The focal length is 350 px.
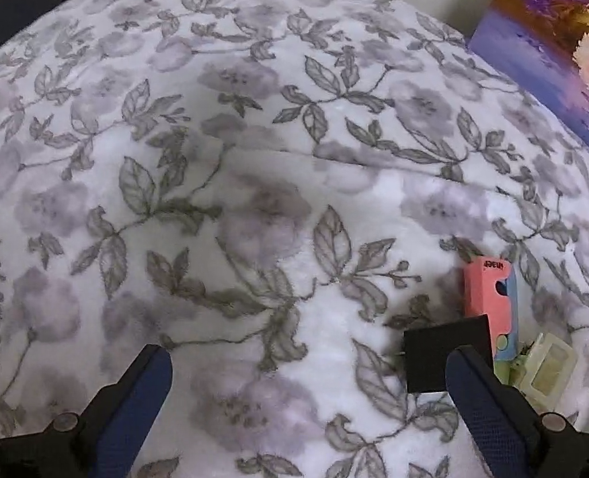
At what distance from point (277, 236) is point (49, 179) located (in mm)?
194

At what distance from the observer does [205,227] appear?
227 mm

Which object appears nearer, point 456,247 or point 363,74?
point 456,247

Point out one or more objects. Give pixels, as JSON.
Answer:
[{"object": "black block", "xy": [446, 353]}]

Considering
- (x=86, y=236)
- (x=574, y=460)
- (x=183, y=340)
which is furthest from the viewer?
(x=86, y=236)

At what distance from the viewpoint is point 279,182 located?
24.3 centimetres

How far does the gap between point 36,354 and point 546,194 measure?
43.5cm

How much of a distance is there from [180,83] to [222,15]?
125mm

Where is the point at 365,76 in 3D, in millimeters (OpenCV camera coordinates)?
(65, -154, 304)

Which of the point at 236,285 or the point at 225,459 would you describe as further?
the point at 236,285

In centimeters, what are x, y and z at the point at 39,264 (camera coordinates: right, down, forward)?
(-18.3, 1.6, 20.5)

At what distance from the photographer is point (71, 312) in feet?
0.639

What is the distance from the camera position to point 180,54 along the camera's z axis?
300mm

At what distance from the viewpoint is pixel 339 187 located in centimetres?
24.2

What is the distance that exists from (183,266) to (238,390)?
0.274 ft

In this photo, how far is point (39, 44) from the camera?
0.312 m

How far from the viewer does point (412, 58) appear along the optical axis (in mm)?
326

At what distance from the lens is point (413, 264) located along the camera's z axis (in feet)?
0.752
